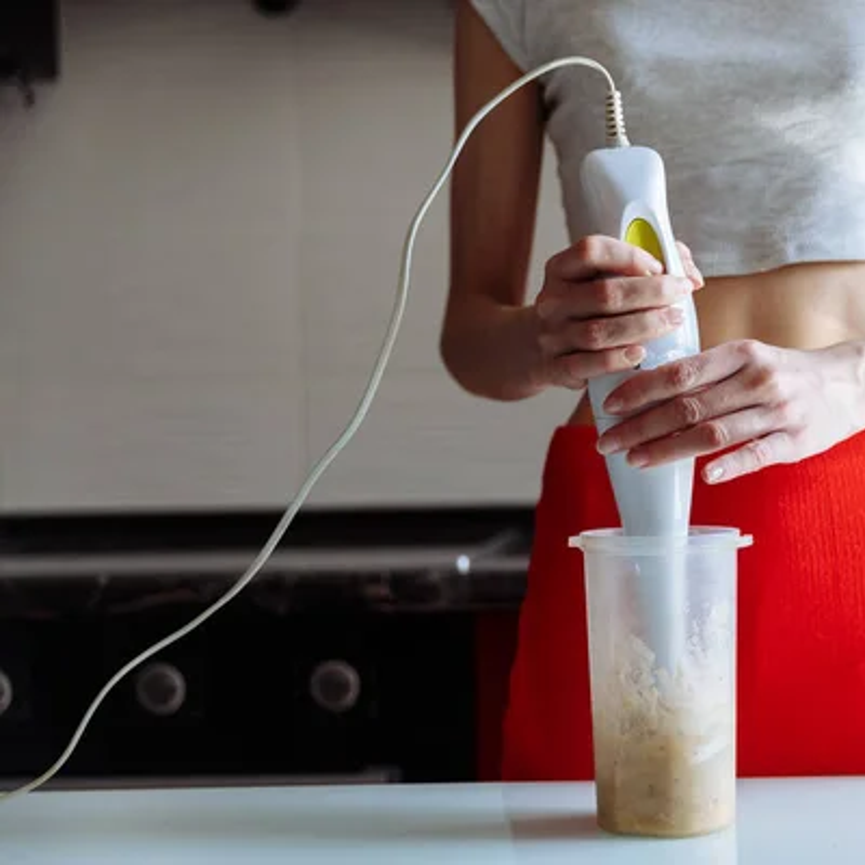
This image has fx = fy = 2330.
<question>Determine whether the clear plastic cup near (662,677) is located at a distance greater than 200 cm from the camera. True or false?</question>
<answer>False</answer>
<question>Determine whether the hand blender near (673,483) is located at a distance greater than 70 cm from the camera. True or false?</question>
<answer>True</answer>
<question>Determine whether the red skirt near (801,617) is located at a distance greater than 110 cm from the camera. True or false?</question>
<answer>True</answer>
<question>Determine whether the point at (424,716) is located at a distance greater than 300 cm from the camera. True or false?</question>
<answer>False</answer>
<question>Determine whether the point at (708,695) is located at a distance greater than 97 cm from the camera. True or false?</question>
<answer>True</answer>
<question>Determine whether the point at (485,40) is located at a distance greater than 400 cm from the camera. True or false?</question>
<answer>False</answer>
